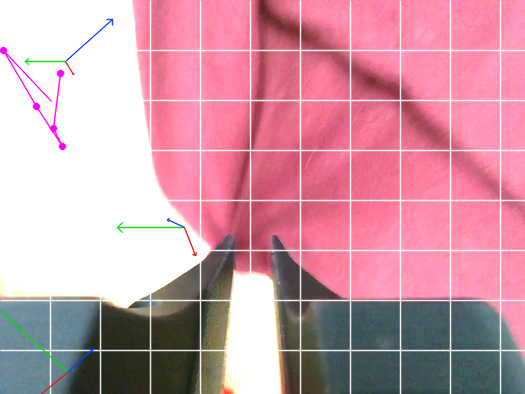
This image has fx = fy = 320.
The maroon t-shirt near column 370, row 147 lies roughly 7.3 cm from the fingertips.
